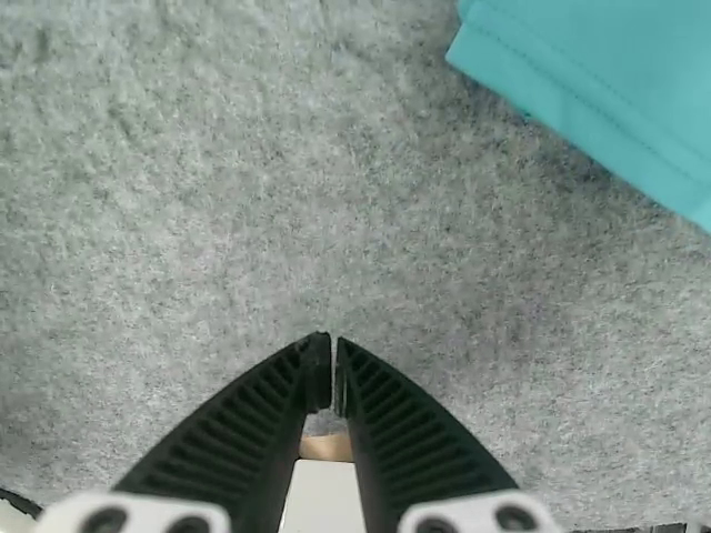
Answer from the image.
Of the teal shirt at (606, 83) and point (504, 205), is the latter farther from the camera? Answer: yes
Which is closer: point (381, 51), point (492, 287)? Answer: point (381, 51)
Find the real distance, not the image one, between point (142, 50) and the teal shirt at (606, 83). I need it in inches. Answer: 6.1 inches
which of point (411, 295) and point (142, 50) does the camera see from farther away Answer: point (411, 295)
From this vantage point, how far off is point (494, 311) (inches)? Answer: 8.9 inches
